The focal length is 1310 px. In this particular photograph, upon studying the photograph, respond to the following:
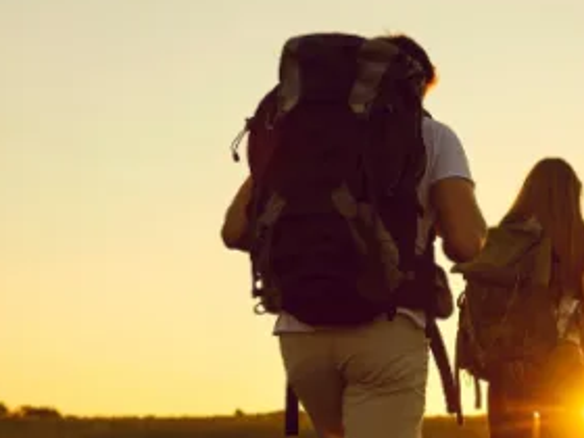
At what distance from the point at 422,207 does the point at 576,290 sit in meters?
2.55

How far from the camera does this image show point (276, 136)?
15.2 ft

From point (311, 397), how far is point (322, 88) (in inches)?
44.1

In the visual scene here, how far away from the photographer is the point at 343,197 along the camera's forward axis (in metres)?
4.43

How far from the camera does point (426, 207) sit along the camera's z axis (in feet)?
15.4

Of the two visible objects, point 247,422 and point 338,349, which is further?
point 247,422

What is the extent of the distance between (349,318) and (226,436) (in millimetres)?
14718

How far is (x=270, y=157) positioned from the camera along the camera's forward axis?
4.66m

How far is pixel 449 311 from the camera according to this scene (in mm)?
4613

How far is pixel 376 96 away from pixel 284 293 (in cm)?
75

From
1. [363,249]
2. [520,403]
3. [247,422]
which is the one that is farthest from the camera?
[247,422]

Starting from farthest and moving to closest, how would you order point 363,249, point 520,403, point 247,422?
point 247,422, point 520,403, point 363,249

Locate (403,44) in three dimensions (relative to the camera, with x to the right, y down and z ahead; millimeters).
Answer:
(409, -637, 4802)

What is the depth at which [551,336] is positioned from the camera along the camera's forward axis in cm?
675

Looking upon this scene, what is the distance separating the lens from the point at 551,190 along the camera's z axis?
693 centimetres

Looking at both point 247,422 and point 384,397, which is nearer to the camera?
point 384,397

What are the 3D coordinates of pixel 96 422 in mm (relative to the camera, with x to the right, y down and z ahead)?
(-3355, 3515, 22800)

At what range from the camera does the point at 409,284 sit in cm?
451

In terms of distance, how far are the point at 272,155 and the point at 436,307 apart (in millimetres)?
793

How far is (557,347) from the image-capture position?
6766mm

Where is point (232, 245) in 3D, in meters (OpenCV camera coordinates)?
(-0.22, 0.10, 4.98)

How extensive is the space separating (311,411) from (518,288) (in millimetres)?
2274

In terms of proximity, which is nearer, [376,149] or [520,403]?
[376,149]
